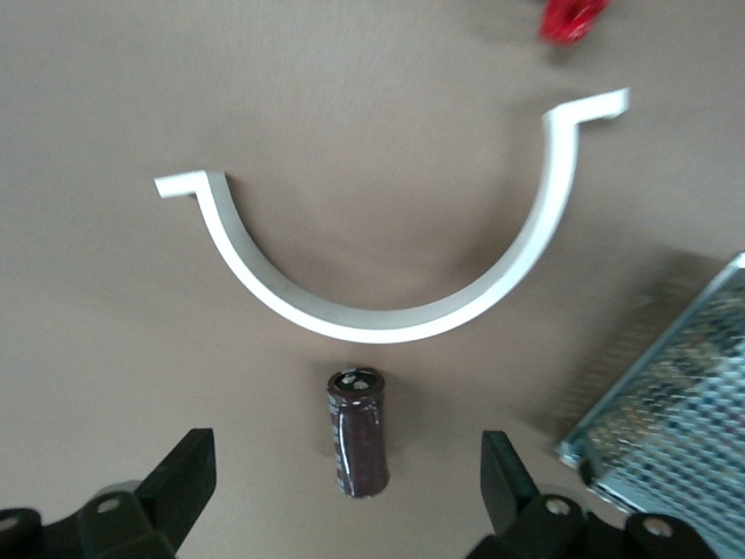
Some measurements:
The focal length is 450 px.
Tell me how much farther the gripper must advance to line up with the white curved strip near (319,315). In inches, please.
Looks like 2.0 in.

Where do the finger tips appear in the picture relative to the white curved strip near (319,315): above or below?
The finger tips appear below the white curved strip near (319,315) in the picture.

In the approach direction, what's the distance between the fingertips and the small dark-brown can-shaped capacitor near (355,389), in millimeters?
65 mm along the approach axis.

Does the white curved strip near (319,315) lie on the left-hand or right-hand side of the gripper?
Pretty sure it's left.

